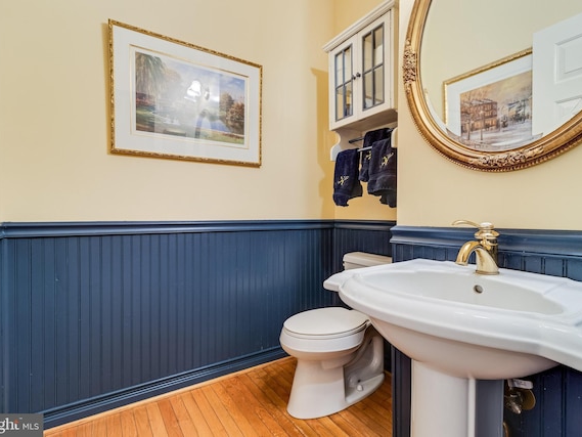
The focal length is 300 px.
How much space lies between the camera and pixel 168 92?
1547 mm

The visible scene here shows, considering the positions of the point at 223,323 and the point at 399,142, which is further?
the point at 223,323

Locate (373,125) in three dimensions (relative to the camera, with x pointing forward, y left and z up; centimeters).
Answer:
(173, -48, 54)

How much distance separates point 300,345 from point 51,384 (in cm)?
110

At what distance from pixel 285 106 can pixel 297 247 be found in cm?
92

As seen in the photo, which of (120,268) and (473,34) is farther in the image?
(120,268)

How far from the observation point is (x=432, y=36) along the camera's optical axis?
3.58 ft

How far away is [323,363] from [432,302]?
968mm

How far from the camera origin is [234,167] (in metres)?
1.77

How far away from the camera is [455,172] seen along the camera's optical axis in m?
1.02

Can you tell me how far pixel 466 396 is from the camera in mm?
682

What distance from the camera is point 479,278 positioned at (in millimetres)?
812

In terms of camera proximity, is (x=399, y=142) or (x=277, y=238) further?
(x=277, y=238)

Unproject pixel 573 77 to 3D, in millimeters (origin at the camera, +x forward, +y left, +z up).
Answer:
(766, -741, 370)

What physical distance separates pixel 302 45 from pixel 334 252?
4.65 ft

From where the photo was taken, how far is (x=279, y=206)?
1.94 metres

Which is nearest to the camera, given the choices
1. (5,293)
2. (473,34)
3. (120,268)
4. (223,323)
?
(473,34)

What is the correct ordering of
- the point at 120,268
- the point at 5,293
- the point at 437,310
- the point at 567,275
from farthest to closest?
the point at 120,268 → the point at 5,293 → the point at 567,275 → the point at 437,310

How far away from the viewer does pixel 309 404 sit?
139cm

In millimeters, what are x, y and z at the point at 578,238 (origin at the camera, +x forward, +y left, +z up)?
(733, -722, -51)

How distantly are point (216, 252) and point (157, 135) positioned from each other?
684 mm

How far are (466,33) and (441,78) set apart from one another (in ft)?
0.49

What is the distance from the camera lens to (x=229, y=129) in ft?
5.68
